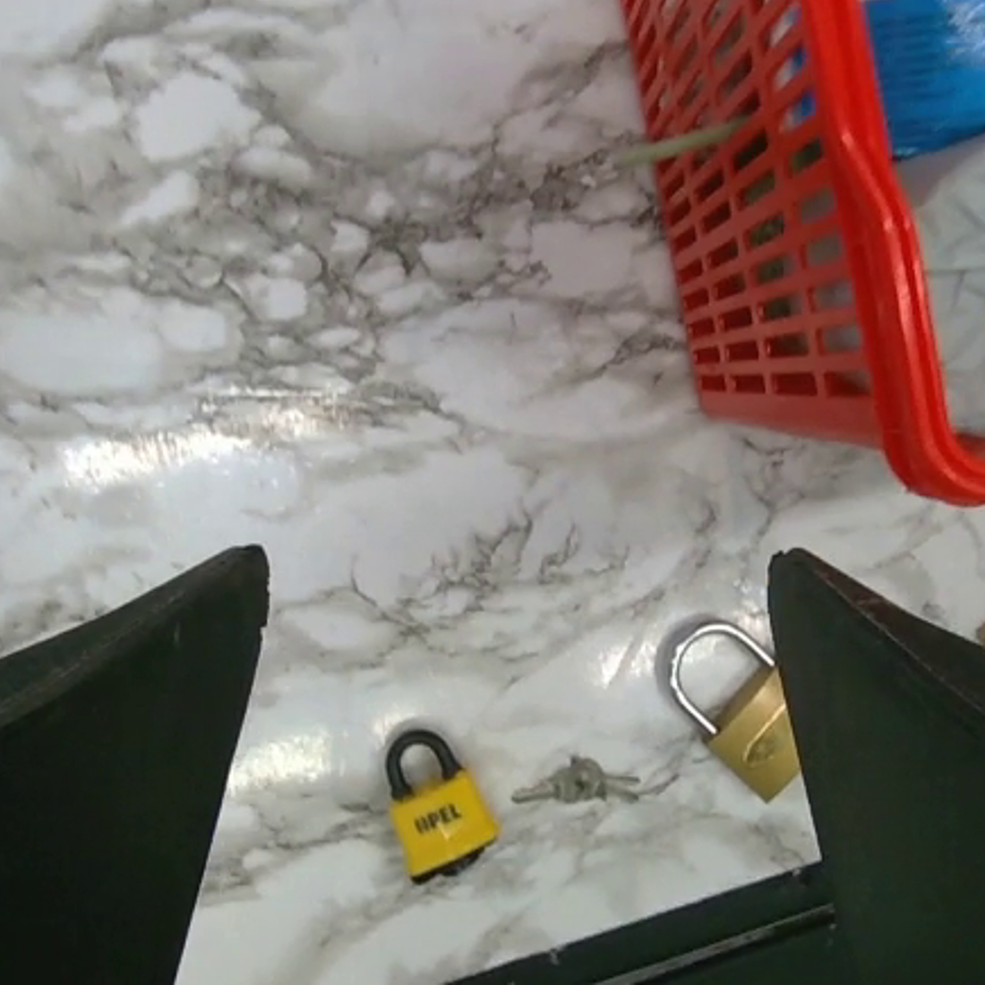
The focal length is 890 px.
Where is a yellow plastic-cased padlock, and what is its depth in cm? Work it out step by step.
Location: (444, 825)
Edge pixels: (416, 730), (459, 871)
Apparent span = sqrt((459 - 416)^2 + (871 - 730)^2) = 147 px
Actual span: about 7.1 cm
Distance from the camera = focal length * actual span / apparent span = 890 * 7.1 / 147 = 43.0 cm
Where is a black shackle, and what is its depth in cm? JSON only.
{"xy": [420, 737], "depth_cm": 44.3}
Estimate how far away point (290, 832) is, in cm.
43.8
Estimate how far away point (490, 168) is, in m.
0.466
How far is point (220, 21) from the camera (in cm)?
43.6
